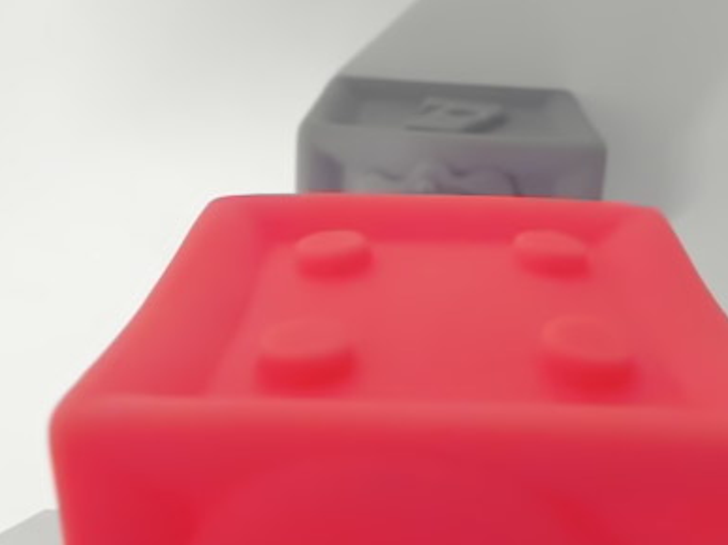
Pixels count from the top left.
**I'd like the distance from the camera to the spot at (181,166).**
223 millimeters

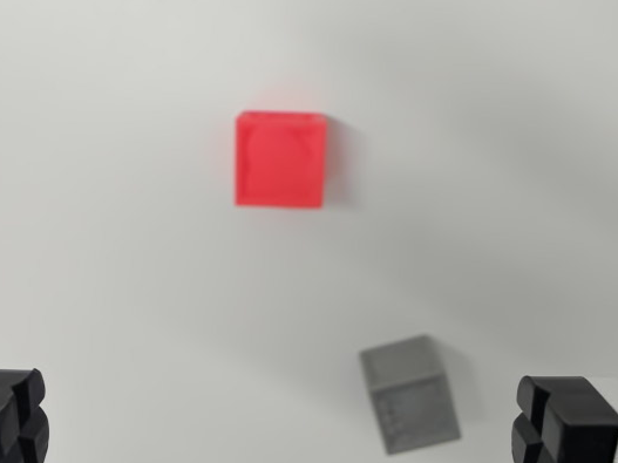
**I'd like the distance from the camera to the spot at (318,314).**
443 millimeters

